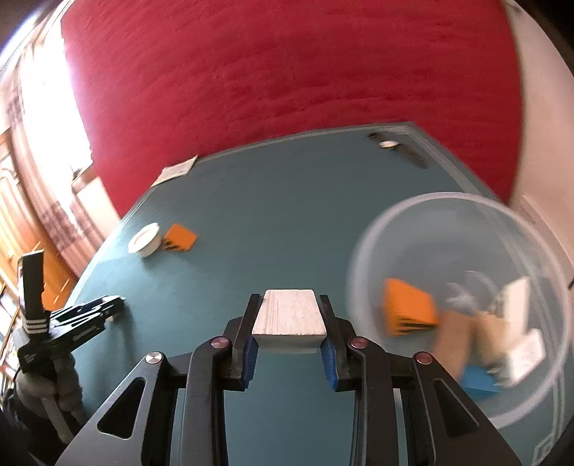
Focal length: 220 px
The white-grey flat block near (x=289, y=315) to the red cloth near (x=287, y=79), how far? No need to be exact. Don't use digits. twenty-three inches
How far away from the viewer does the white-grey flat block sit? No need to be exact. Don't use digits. four inches
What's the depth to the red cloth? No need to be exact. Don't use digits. eighteen inches
